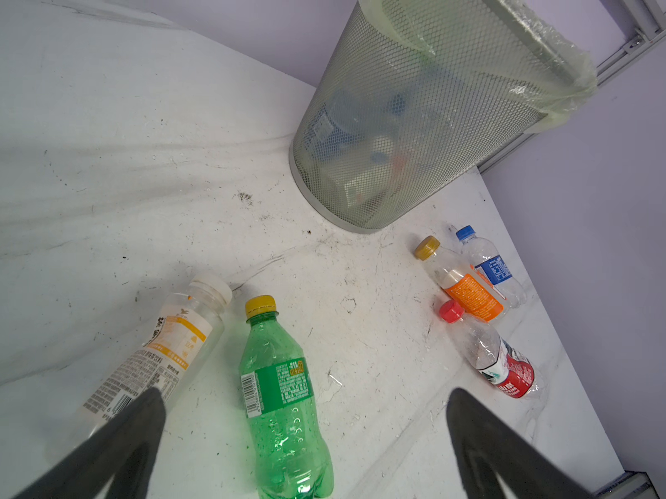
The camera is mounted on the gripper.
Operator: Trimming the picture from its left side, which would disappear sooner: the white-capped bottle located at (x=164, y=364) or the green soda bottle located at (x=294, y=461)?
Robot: the white-capped bottle
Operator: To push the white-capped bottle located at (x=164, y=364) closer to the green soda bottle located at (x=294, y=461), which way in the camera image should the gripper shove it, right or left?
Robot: right
